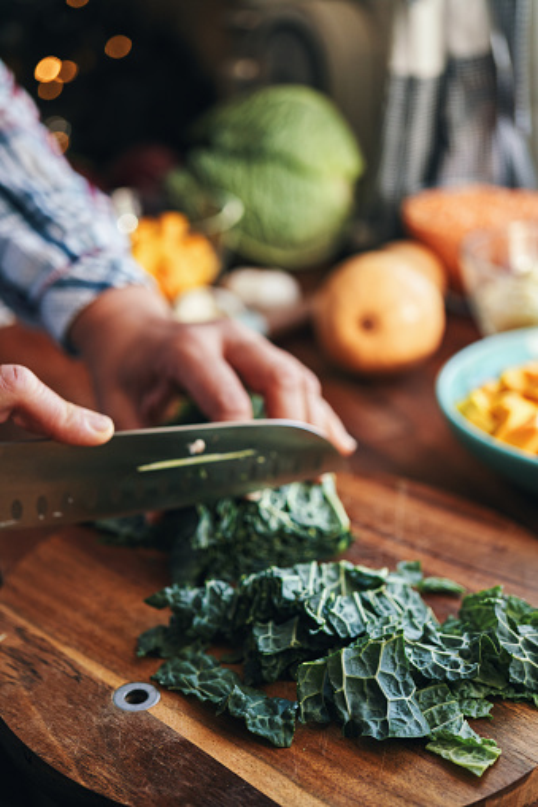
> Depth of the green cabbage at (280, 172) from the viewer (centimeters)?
116.9
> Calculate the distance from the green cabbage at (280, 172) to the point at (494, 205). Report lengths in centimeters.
20.3
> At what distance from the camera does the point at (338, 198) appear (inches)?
46.9
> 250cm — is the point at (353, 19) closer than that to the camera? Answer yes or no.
yes
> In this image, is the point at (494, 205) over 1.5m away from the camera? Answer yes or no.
no
